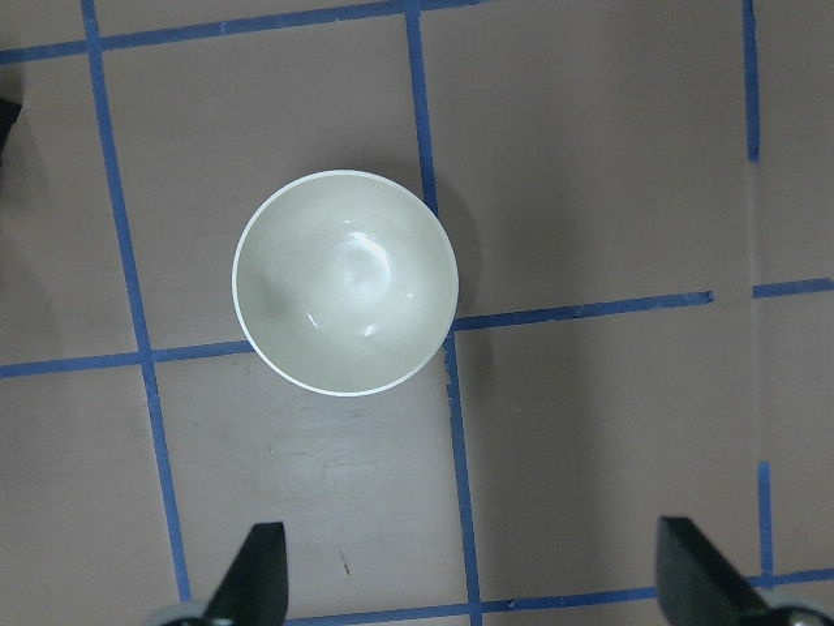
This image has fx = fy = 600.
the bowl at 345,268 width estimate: 6.1 inches
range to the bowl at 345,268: 18.6 inches
